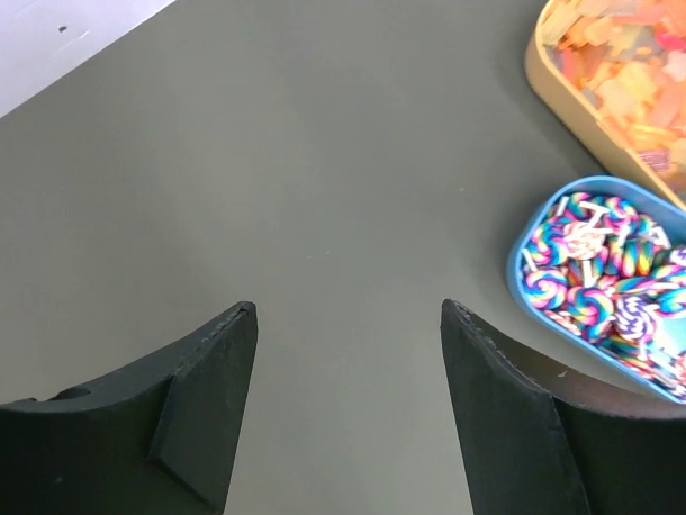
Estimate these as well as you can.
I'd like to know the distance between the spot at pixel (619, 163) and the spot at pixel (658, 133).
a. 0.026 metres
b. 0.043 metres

b.

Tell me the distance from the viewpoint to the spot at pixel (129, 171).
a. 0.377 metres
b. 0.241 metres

a.

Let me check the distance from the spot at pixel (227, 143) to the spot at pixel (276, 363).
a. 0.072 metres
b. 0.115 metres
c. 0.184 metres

c.

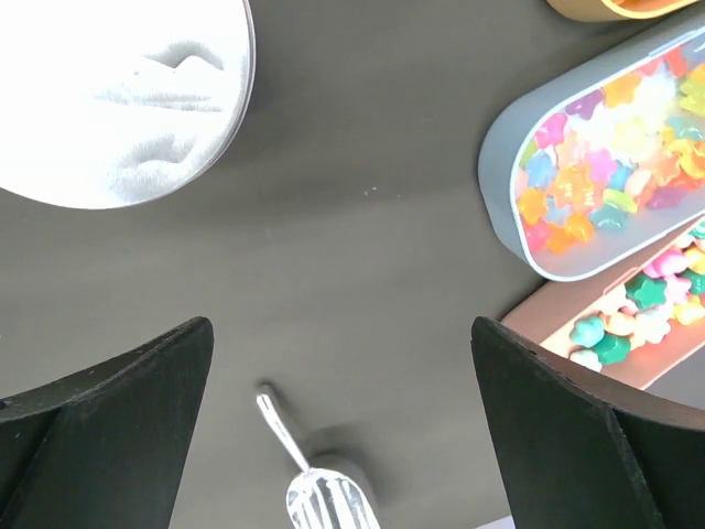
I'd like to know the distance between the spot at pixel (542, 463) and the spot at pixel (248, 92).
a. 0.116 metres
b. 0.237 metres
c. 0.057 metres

a.

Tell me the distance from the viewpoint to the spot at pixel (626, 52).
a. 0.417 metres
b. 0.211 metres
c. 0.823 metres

b.

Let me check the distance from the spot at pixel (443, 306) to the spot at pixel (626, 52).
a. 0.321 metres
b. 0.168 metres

b.

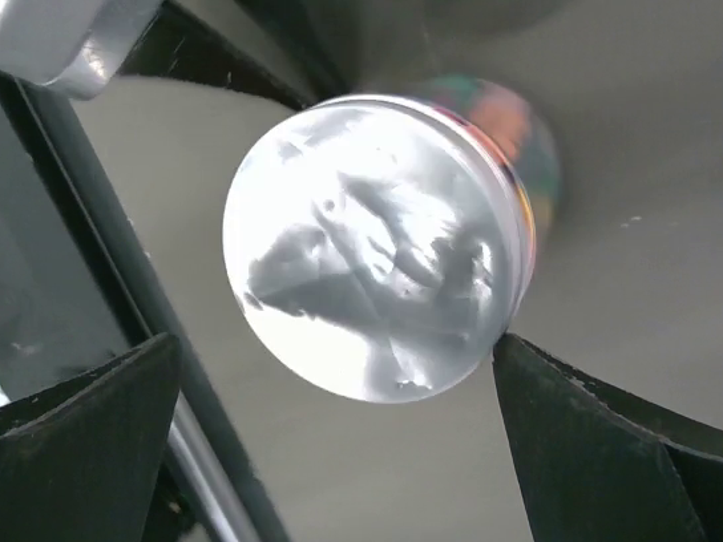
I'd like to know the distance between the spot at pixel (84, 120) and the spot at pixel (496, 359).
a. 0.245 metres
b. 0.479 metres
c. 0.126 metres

a.

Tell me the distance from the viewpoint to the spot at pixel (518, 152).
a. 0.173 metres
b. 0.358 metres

a.

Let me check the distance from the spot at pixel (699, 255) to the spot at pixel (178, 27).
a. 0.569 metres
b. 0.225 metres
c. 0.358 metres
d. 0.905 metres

b.

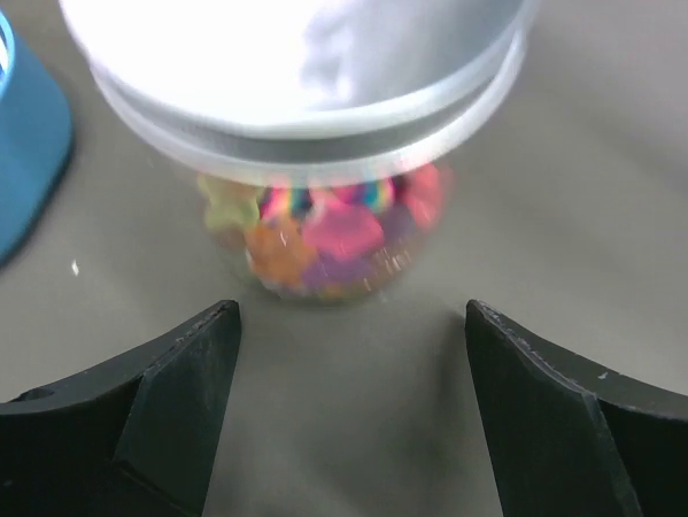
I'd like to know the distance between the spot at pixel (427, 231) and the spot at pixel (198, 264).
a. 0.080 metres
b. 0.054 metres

a.

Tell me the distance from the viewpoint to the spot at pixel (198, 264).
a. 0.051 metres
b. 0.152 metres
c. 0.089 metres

b.

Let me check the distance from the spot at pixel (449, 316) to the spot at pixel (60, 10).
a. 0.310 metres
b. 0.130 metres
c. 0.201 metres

c.

